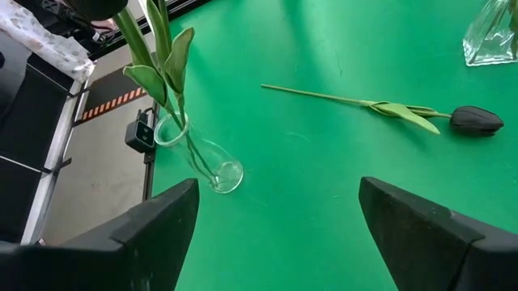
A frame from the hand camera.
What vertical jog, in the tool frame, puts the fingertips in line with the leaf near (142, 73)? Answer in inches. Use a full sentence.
The up/down move of the end effector in its own frame that lines it up with the leaf near (142, 73) is 1.6 in up.
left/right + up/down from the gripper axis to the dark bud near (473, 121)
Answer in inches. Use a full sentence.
The in-plane displacement from the gripper axis to the dark bud near (473, 121) amounts to 9.5 in to the right and 1.0 in down.
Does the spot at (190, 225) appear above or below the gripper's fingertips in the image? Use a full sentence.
In the image, the spot at (190, 225) is below the gripper's fingertips.
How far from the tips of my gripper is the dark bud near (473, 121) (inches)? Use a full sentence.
Distance from the claw tips to the dark bud near (473, 121) is estimated at 12.3 in.
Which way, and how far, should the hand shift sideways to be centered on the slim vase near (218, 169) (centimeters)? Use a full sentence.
To line the gripper up with the slim vase near (218, 169), it needs to move 7.4 cm to the left.
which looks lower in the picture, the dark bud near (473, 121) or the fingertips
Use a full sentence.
In the picture, the fingertips appear lower than the dark bud near (473, 121).
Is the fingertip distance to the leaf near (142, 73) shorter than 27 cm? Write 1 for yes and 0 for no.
1
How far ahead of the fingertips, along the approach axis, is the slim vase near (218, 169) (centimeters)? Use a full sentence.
The along-axis distance from the fingertips to the slim vase near (218, 169) works out to 28.9 cm.
